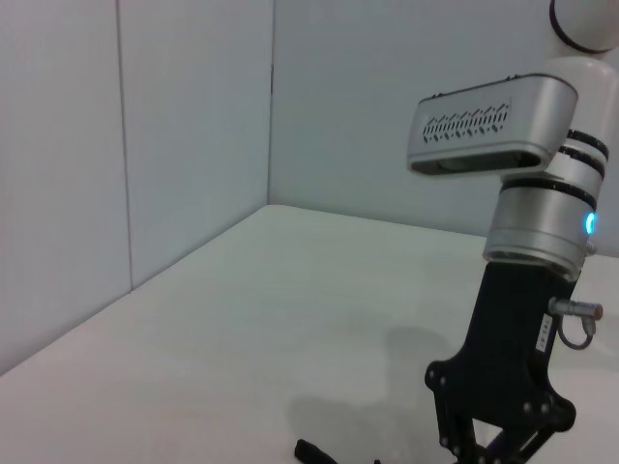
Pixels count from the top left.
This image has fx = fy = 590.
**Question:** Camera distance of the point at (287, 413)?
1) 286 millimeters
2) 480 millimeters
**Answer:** 2

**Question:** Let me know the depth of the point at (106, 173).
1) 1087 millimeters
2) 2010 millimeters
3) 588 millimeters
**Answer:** 3

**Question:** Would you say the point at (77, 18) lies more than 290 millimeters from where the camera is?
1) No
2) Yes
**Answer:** 2

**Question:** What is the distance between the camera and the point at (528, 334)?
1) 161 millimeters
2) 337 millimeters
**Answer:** 2

